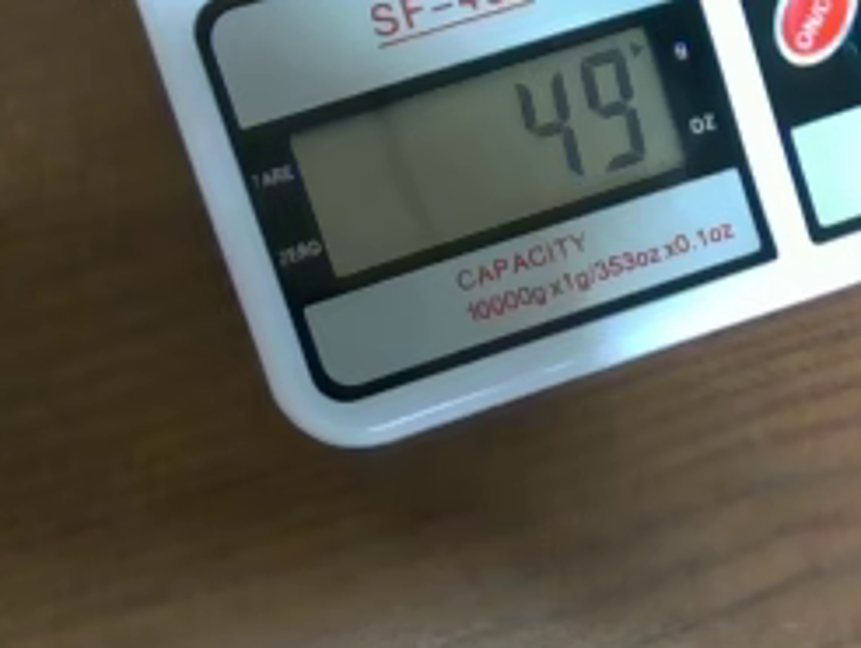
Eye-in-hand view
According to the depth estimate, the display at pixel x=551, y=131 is one hundred fifty-four millimetres from the camera.
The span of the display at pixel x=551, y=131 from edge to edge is nineteen millimetres.
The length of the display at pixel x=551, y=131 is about fifty millimetres.
